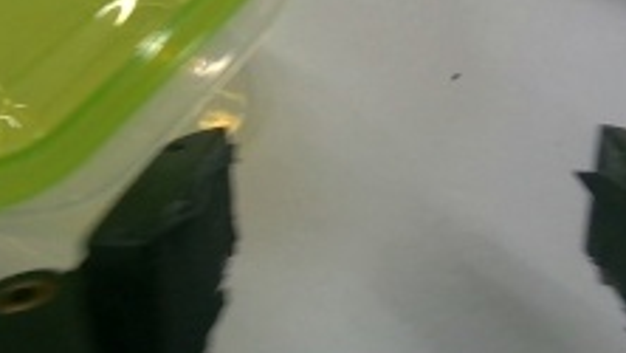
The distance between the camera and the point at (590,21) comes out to 15.7cm.
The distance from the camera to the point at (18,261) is 14.7cm.
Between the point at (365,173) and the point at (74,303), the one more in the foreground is the point at (74,303).
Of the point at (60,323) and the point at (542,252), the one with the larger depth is the point at (542,252).
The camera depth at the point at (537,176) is 14.2cm.
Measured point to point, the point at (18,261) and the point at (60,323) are 9.3cm apart.
